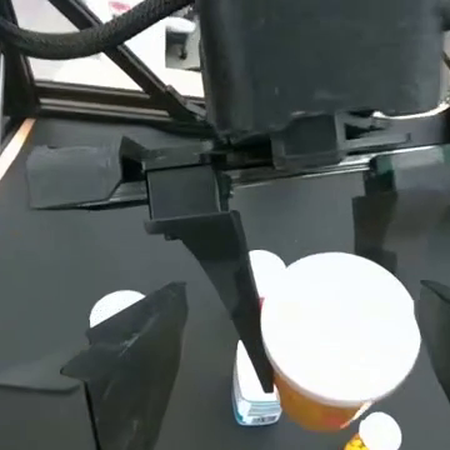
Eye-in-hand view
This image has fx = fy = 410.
**Question:** Where is the white cap at (341, 336) left-right relative to the gripper fingers, and how far? Measure in mm.
**Answer:** right by 12 mm

**Question:** Please report the distance between the lens and the white cap at (341, 336). Measure in mm.
**Answer:** 111 mm

